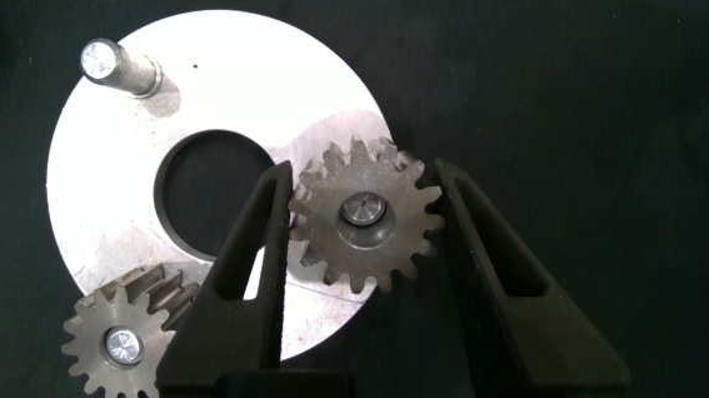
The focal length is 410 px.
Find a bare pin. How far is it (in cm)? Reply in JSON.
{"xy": [116, 64], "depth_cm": 13.2}
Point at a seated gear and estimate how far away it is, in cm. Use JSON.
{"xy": [123, 342], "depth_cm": 13.7}
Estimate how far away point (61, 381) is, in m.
0.178
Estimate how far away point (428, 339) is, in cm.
16.5
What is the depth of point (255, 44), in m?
0.152
